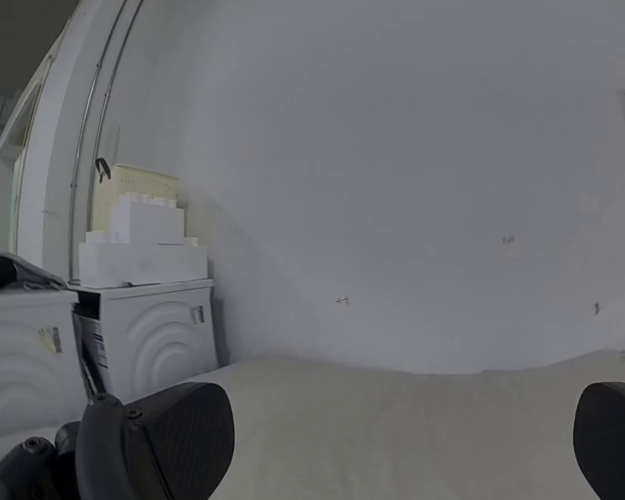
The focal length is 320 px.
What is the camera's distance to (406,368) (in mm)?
1112

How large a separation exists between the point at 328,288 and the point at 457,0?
1397 millimetres

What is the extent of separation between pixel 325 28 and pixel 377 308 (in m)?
1.32

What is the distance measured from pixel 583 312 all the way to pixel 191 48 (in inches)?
101.29

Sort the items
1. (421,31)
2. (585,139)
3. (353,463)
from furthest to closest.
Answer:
(421,31) > (585,139) > (353,463)

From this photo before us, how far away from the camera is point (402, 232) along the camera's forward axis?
1131mm

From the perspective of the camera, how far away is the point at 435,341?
106.5 centimetres

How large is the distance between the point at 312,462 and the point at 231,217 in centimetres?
117.2

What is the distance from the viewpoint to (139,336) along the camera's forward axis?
1.02 meters

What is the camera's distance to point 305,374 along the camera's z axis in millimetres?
1113

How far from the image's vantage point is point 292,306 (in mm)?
1343

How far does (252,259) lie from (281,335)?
0.36 metres

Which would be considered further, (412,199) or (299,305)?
(299,305)

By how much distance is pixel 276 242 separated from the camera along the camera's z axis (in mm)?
1385

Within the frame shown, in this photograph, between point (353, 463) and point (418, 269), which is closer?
point (353, 463)

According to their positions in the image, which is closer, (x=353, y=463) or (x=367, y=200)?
(x=353, y=463)

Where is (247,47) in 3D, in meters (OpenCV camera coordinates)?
(-0.432, -1.100, 1.538)

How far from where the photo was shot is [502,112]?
37.48 inches

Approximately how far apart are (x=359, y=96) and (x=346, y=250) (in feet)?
2.11

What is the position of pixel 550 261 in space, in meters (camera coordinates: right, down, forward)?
(0.814, 0.051, 0.880)

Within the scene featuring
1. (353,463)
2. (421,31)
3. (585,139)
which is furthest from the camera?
(421,31)

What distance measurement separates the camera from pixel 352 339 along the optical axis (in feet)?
3.99

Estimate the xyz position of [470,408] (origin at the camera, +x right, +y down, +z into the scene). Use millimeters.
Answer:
(382, 424, 687)
